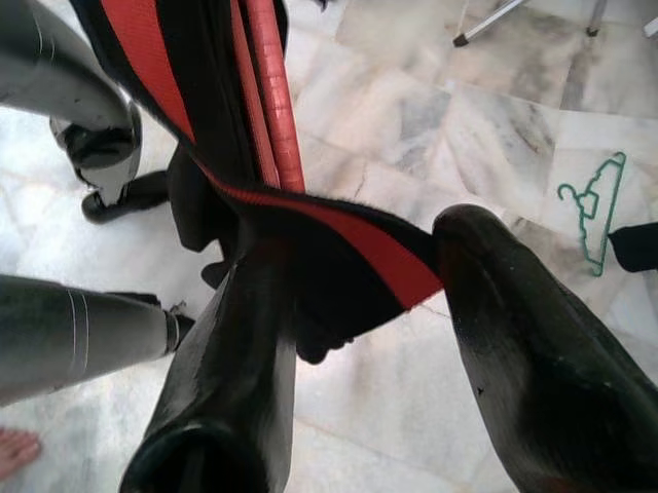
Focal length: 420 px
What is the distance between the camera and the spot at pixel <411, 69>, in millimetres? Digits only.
1069
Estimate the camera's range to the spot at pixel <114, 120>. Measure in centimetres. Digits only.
48
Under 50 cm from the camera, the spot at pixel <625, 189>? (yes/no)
No
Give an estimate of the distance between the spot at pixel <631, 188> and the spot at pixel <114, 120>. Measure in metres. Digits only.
1.26
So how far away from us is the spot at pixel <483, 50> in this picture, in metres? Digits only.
1.13
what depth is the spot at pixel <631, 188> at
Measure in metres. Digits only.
1.12
